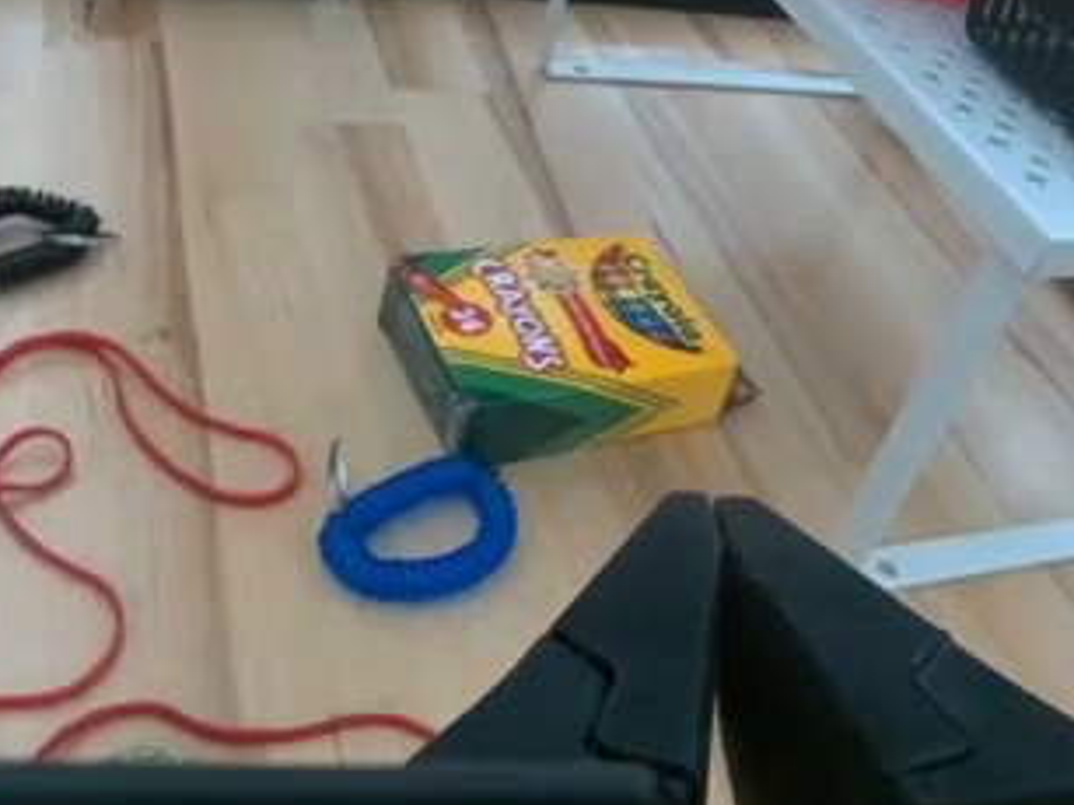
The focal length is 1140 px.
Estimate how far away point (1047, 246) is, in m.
0.257
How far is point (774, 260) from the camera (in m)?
0.476
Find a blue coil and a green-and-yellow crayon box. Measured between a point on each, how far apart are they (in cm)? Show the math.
Blue coil: pixel (446, 477), depth ≈ 32.8 cm
Green-and-yellow crayon box: pixel (564, 351), depth ≈ 35.3 cm
Gap across the image ≈ 4.9 cm
Depth gap = 35.3 − 32.8 = 2.5 cm
Straight-line distance = √(gap across the image² + depth gap²) = √(4.9² + 2.5²) = 5.5 cm
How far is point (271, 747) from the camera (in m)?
0.264
